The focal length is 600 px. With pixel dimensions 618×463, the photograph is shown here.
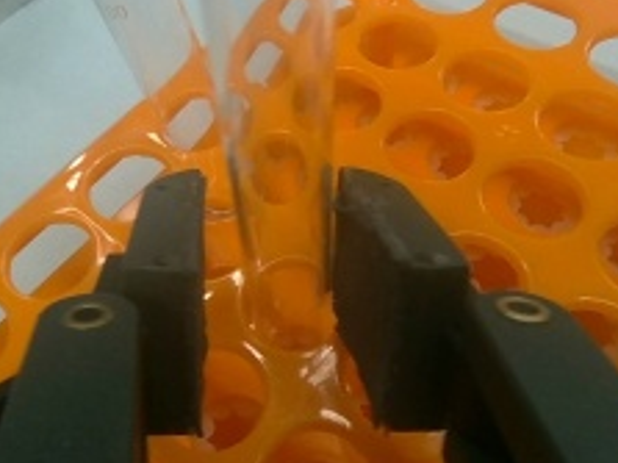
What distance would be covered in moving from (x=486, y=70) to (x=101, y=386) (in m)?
0.114

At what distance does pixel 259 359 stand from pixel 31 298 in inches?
1.90

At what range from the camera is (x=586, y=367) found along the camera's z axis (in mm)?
66

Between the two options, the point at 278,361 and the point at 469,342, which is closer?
the point at 469,342

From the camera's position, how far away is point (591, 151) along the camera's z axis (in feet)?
0.434

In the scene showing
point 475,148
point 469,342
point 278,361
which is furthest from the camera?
point 475,148

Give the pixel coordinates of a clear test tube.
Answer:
(270,103)

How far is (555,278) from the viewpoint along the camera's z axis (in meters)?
0.113

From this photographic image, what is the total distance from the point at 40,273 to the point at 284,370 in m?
0.106

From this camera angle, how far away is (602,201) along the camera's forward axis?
0.121 m

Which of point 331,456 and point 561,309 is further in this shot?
point 331,456

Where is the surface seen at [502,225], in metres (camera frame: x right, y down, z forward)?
(0.036, -0.001, 0.119)

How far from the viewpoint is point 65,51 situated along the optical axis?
0.727ft

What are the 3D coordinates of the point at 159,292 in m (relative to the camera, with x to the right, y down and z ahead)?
(-0.018, 0.008, 0.073)

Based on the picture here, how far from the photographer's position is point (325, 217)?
87 mm

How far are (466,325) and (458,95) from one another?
3.03 inches

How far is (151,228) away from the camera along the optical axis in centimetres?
8.2

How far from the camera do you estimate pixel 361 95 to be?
0.453ft
